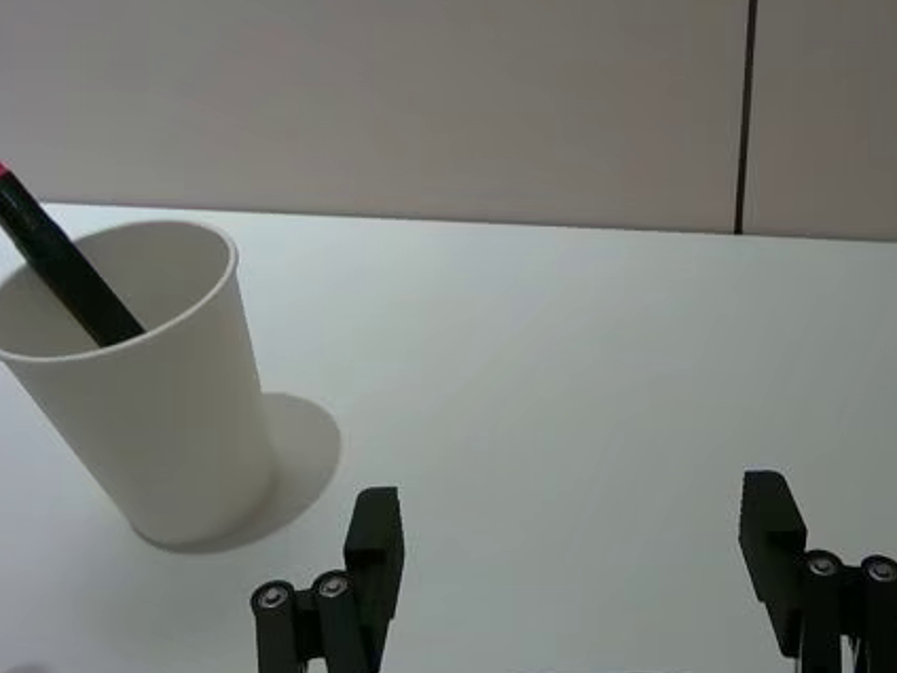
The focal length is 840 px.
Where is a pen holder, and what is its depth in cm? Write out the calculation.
Pixel: (153, 390)
Edges: (70, 447), (242, 303)
Span in the image = sqrt((242 - 70)^2 + (447 - 303)^2) = 224 px
Physical span: about 7.9 cm
Depth = focal length * physical span / span in the image = 840 * 7.9 / 224 = 29.6 cm
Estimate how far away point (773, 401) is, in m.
0.39
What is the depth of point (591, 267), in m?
0.48
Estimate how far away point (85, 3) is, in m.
0.49
